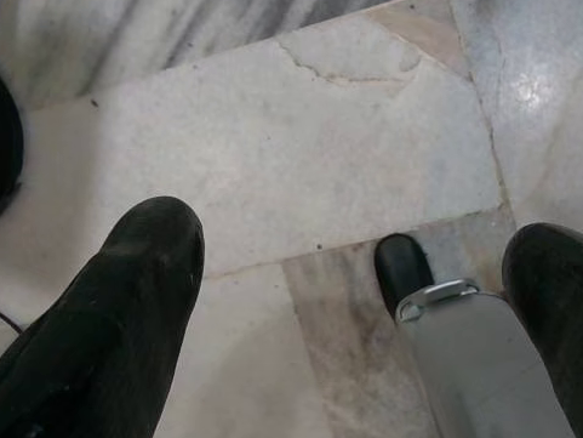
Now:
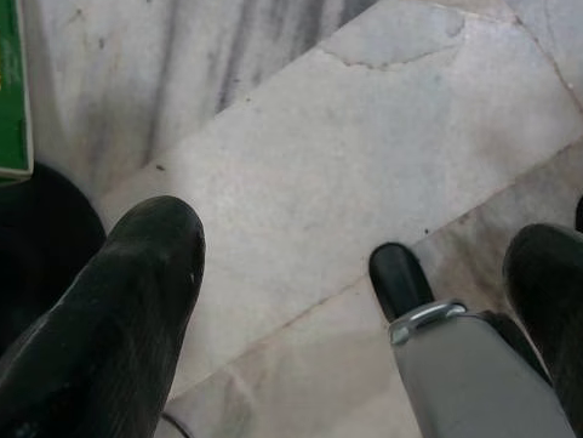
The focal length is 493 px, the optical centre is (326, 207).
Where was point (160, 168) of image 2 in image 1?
[94, 103]
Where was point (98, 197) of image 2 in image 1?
[29, 111]
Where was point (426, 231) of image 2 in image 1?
[318, 246]
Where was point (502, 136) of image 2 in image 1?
[419, 181]
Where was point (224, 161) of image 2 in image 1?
[154, 117]
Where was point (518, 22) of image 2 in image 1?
[469, 78]
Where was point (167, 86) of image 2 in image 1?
[125, 29]
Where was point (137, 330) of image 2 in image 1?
on the gripper
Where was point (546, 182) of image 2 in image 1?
[445, 239]
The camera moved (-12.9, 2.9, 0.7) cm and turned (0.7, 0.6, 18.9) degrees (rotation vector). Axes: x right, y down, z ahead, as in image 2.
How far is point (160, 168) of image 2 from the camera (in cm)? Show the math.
In image 1: (94, 103)
Lens distortion: small
With the camera's turn undone = (94, 103) rotated by (-0.7, -0.6, -18.9) degrees = (68, 190)
Parallax in x = 68 − 160 = -92 px
Pixels from centre = 68 − 326 = -258 px
Depth = (focal length × move right − pixels from centre × move ahead) / parallax = (493 × (-12.9) − (-258) × 0.7) / (-92) = (-6359.7 − (-180.6)) / (-92) = -6179.1 / (-92) = 67.2 cm
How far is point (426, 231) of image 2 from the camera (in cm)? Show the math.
In image 1: (318, 246)
Lens distortion: small
With the camera's turn undone = (318, 246) rotated by (-0.7, -0.6, -18.9) degrees = (327, 253)
Parallax in x = 327 − 426 = -99 px
Pixels from centre = 327 − 326 = 1 px
Depth = (focal length × move right − pixels from centre × move ahead) / parallax = (493 × (-12.9) − 1 × 0.7) / (-99) = (-6359.7 − 0.7) / (-99) = -6360.4 / (-99) = 64.2 cm
